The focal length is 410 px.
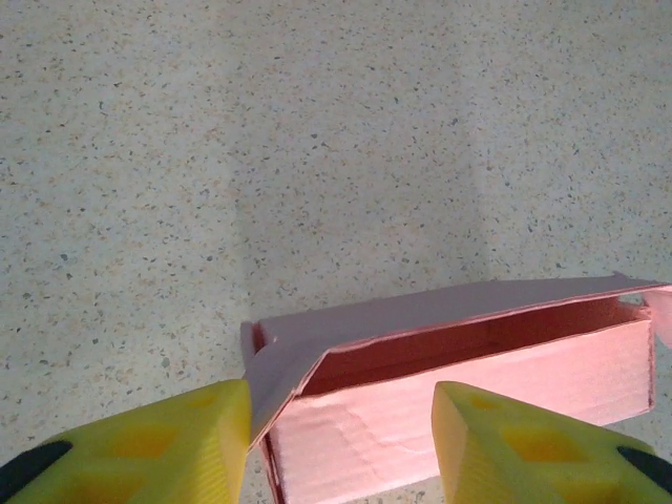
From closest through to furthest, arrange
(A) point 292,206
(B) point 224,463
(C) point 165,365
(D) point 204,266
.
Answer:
(B) point 224,463 → (C) point 165,365 → (D) point 204,266 → (A) point 292,206

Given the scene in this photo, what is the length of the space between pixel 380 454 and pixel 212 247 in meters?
0.161

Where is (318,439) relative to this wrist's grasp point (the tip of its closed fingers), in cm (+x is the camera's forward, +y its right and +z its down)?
(2.9, -0.6, 2.2)

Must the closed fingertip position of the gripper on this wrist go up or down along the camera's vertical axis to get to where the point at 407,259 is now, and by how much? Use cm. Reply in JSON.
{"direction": "up", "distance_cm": 2.9}

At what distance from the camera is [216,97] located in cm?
27.9

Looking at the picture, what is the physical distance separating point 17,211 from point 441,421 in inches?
10.24

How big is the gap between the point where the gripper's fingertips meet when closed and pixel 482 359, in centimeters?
6.9

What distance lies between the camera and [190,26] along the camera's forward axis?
294mm

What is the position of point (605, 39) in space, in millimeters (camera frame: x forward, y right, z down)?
(368, 245, -193)

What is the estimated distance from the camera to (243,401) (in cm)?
8.6

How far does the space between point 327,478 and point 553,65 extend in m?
0.370

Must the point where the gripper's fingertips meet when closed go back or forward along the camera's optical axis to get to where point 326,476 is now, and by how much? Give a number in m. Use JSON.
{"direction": "forward", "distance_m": 0.031}

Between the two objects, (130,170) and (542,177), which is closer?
(130,170)

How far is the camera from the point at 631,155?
329mm

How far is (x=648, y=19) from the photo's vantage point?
388 millimetres

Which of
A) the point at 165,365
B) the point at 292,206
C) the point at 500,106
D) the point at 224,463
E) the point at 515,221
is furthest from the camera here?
the point at 500,106

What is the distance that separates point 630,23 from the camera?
381mm

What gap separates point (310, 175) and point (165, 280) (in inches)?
4.41

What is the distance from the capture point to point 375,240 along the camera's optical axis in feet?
0.873

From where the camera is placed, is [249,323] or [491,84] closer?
[249,323]

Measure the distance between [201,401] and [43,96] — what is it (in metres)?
0.273

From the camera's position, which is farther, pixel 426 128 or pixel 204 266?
pixel 426 128

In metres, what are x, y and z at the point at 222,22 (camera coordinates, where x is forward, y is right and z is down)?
(0.300, -0.084, -0.169)

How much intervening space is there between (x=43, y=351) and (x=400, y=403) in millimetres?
193

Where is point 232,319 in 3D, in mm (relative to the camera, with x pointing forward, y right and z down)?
(235, -59, 39)

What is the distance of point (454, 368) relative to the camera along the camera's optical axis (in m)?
0.138

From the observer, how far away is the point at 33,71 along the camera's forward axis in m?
0.262
